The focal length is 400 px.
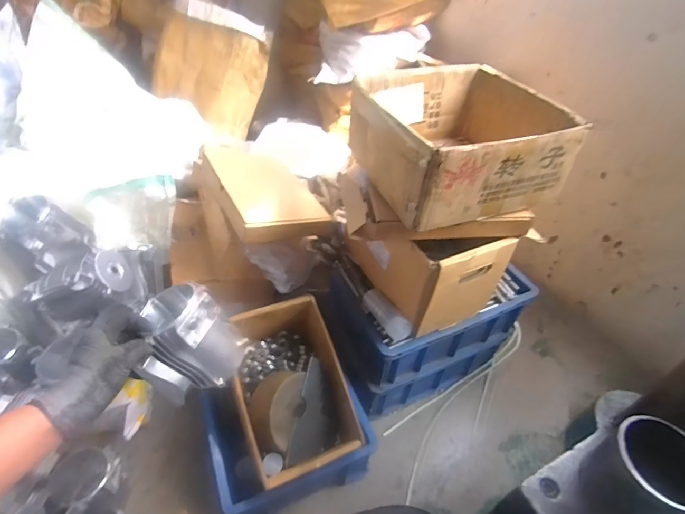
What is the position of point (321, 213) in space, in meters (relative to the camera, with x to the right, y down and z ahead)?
(-0.042, -0.088, 0.811)

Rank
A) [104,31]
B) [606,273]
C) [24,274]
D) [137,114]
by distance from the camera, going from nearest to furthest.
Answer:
[24,274] → [606,273] → [137,114] → [104,31]

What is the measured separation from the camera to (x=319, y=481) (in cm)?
74.3

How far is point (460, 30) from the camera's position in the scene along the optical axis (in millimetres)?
1207

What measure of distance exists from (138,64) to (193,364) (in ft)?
5.172

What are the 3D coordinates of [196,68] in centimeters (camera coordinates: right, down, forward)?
(-45.8, -59.2, 124.9)

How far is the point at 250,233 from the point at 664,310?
0.974 m

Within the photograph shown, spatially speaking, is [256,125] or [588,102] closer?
[588,102]

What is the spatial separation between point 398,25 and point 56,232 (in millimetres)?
1101

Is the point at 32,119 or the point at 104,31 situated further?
the point at 104,31

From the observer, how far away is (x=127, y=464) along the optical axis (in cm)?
81.4

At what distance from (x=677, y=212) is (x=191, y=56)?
135.7cm

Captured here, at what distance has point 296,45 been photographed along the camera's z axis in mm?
1511

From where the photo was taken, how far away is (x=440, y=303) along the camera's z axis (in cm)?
70.7

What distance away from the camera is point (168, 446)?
2.743ft

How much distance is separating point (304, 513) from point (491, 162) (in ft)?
2.382

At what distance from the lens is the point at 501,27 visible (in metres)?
1.119

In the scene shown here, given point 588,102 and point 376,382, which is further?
point 588,102

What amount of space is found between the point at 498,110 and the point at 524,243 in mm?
618

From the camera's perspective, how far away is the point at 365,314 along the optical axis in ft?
2.673

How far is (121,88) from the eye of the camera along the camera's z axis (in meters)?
1.131

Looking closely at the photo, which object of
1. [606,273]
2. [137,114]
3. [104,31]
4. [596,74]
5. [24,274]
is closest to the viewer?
[24,274]

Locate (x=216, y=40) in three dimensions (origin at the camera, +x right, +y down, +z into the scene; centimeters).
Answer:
(-38.3, -65.7, 120.7)
